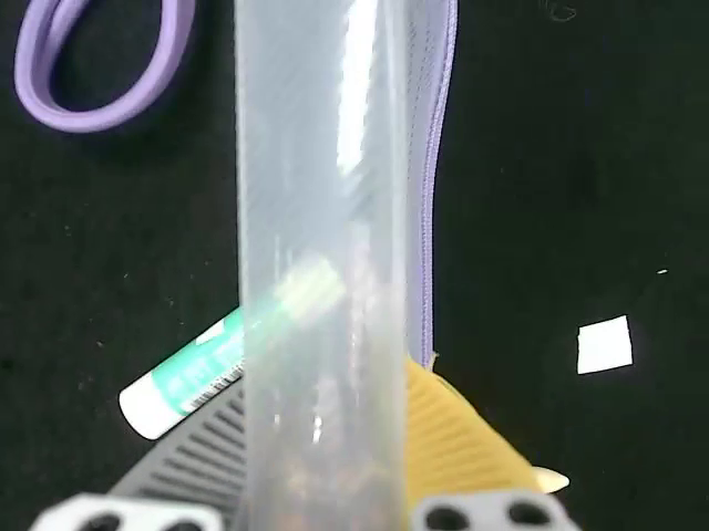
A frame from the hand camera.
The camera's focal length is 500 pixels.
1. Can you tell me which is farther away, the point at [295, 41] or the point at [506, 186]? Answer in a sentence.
Of the point at [295, 41] and the point at [506, 186], the one farther from the camera is the point at [506, 186].
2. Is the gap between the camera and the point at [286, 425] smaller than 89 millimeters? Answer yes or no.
no
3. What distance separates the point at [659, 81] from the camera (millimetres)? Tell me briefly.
The point at [659, 81] is at a depth of 197 millimeters.
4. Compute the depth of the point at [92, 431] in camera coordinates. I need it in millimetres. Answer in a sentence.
From the viewpoint of this photo, the point at [92, 431] is 177 millimeters away.
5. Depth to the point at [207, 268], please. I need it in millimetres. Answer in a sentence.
Along the camera's viewing axis, the point at [207, 268] is 175 millimeters out.
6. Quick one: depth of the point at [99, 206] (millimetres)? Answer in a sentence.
In camera coordinates, the point at [99, 206] has a depth of 165 millimeters.
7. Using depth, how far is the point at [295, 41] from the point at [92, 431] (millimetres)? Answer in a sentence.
From the point at [295, 41] to the point at [92, 431] it is 146 millimeters.
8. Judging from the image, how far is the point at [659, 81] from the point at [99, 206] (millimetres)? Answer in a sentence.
Between the point at [659, 81] and the point at [99, 206], the distance is 212 millimeters.
